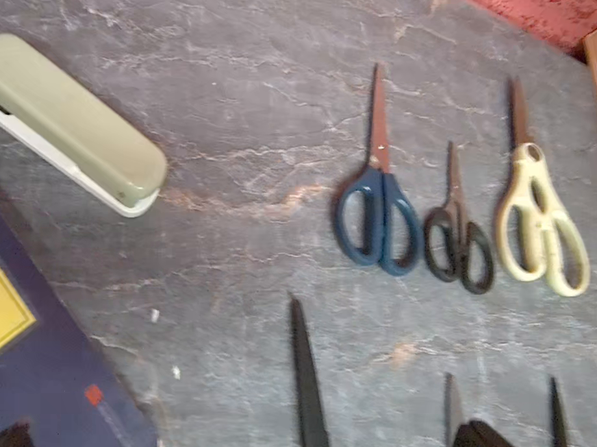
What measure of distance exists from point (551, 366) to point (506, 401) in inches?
2.12

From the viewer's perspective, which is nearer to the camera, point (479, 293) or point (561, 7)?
point (479, 293)

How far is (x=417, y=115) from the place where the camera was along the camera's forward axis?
0.370m

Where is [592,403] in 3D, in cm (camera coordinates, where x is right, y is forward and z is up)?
(20.6, 34.9, -11.9)

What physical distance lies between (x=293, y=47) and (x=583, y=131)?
0.319 metres

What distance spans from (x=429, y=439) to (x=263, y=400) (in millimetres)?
107

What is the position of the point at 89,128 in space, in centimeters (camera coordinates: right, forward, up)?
(-10.2, 19.9, 4.4)

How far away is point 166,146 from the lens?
0.847 feet

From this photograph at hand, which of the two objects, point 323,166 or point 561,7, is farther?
point 561,7

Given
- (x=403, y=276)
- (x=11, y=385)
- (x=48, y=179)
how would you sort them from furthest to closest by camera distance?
(x=403, y=276) → (x=48, y=179) → (x=11, y=385)

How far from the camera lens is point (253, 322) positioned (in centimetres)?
24.9

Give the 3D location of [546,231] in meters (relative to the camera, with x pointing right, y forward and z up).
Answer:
(0.192, 0.374, -0.005)

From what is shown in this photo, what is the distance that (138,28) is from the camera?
276 mm

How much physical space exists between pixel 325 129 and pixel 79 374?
218 mm

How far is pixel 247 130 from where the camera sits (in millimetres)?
289

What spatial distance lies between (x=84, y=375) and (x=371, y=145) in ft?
0.778

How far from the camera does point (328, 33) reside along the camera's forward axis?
35.5 centimetres

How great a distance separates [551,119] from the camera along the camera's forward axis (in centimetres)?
45.3

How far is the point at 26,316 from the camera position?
18.6 centimetres

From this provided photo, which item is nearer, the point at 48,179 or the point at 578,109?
the point at 48,179

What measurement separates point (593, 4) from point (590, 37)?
0.128 feet

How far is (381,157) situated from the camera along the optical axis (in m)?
0.328

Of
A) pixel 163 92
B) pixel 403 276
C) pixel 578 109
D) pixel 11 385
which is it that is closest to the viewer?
pixel 11 385
